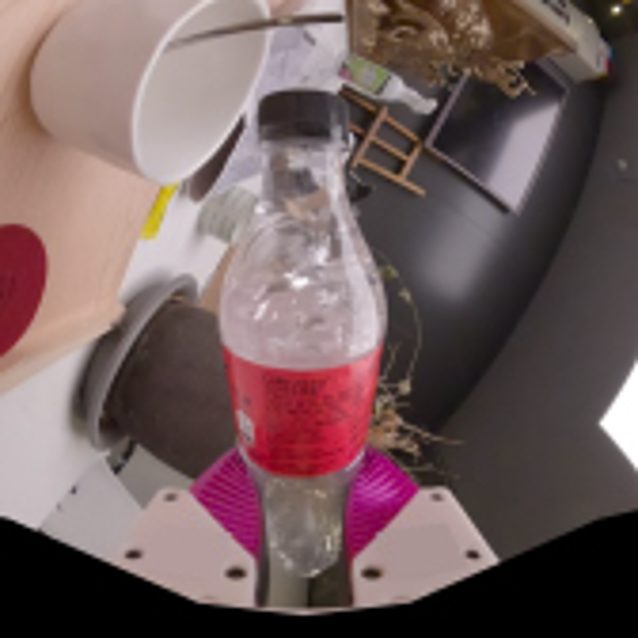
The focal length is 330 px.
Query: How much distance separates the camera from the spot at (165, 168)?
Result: 118 millimeters
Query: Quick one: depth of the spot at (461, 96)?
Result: 1839 millimeters
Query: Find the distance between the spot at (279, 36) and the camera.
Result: 245 millimeters
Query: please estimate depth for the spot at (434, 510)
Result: 84 millimeters
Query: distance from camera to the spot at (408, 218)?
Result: 2275 millimeters
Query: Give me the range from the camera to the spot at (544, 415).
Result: 1818 millimeters
